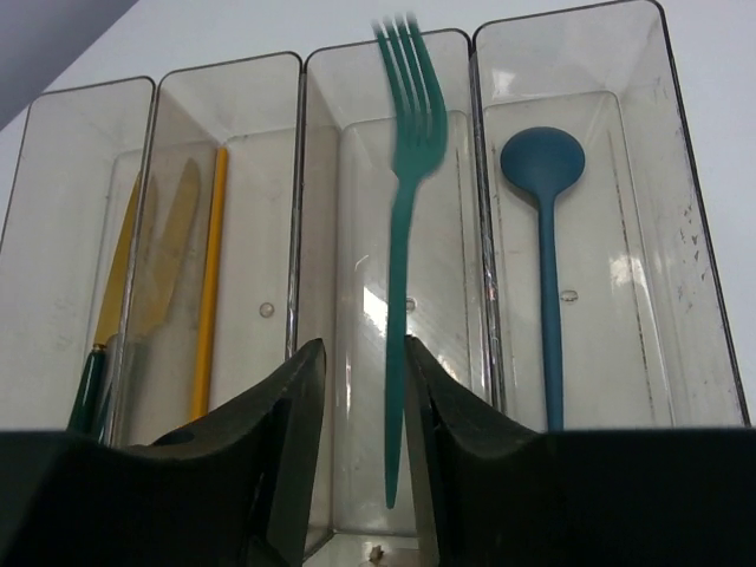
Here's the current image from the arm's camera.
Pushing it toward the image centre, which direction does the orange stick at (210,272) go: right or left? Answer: Right
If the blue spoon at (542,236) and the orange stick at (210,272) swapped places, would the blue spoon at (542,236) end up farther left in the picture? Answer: Yes
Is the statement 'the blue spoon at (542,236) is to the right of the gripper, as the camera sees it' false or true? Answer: True
